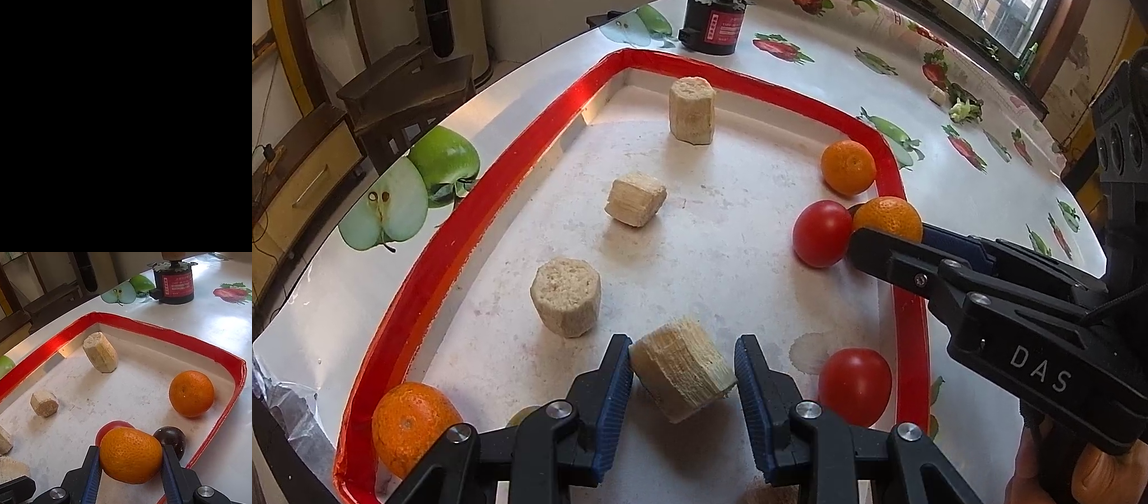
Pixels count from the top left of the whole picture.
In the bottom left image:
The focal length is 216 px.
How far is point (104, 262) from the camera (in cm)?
164.4
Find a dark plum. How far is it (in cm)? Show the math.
Location: (171, 439)
Edges: (161, 427), (185, 449)
Apparent span = √((185 - 161)² + (449 - 427)²) = 33 px
Physical span ≈ 2.2 cm
Depth = focal length × physical span / apparent span = 216 × 2.2 / 33 = 14.4 cm
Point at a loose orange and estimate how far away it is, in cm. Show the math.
Location: (191, 394)
Edges: (174, 377), (208, 410)
Apparent span = √((208 - 174)² + (410 - 377)²) = 47 px
Physical span ≈ 3.5 cm
Depth = focal length × physical span / apparent span = 216 × 3.5 / 47 = 16.1 cm
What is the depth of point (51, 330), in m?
0.28
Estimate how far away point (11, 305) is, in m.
1.64
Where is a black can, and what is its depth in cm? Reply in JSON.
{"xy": [175, 283], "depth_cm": 27.2}
